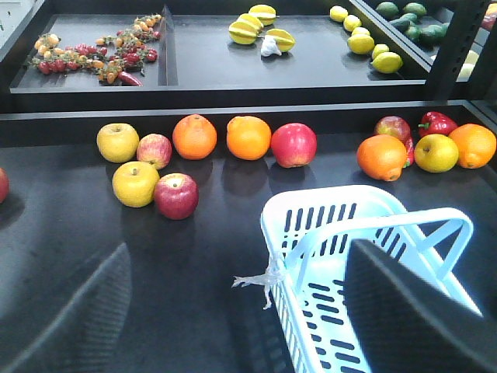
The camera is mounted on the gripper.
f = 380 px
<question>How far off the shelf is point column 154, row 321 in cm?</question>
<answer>0.0 cm</answer>
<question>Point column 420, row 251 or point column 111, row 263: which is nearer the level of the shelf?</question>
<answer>point column 420, row 251</answer>
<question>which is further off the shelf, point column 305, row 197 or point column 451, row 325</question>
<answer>point column 451, row 325</answer>
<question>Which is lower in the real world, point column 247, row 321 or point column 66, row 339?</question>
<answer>point column 247, row 321</answer>
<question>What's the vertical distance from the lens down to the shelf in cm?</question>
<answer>51.3 cm</answer>
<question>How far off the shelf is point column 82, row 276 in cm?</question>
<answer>42.9 cm</answer>
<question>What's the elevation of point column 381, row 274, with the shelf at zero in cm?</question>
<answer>43.2 cm</answer>
